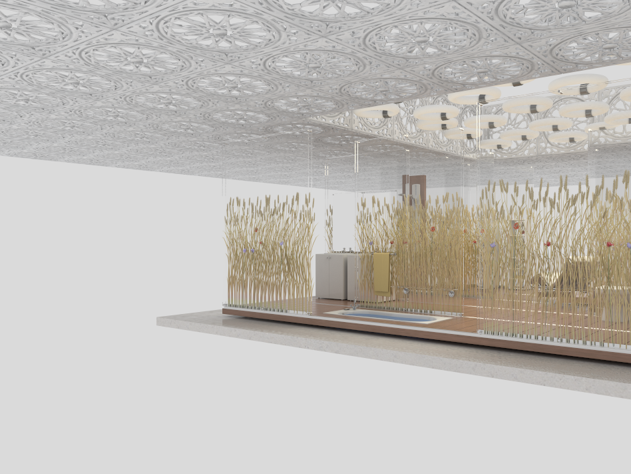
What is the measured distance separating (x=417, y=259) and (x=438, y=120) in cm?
267

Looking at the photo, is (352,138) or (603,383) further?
(352,138)

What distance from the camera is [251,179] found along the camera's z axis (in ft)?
29.4

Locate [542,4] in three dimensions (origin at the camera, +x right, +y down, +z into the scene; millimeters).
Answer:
(1671, -1707, 4330)

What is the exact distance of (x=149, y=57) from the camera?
5.66 metres

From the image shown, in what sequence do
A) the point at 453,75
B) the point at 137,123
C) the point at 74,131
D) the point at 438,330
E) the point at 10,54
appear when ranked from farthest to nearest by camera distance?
1. the point at 74,131
2. the point at 137,123
3. the point at 438,330
4. the point at 453,75
5. the point at 10,54

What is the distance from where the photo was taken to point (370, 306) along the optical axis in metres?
9.06

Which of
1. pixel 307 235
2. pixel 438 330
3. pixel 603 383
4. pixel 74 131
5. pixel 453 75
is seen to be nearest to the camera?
pixel 603 383

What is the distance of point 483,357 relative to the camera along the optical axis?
613 cm

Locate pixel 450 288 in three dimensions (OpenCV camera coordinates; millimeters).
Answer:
(1885, 714, 8194)

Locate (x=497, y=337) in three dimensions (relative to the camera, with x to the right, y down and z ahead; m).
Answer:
(2.01, 1.11, 6.48)

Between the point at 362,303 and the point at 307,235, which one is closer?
the point at 307,235

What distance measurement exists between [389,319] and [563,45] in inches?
168

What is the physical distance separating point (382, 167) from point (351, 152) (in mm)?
2961

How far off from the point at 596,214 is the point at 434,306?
9.91ft

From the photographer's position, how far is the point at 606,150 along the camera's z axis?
576 cm

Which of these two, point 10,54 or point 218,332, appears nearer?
point 10,54

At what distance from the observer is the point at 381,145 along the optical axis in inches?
352

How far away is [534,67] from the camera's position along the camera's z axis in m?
5.93

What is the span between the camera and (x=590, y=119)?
5.85 metres

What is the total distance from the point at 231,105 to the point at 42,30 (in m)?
2.96

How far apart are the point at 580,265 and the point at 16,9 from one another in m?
5.49

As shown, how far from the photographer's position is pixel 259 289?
8.85 m
